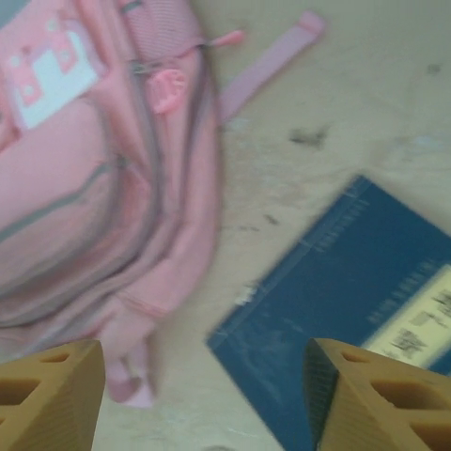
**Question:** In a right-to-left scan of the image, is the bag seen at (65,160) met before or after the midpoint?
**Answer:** after

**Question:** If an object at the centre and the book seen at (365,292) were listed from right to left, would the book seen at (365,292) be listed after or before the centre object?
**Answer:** before

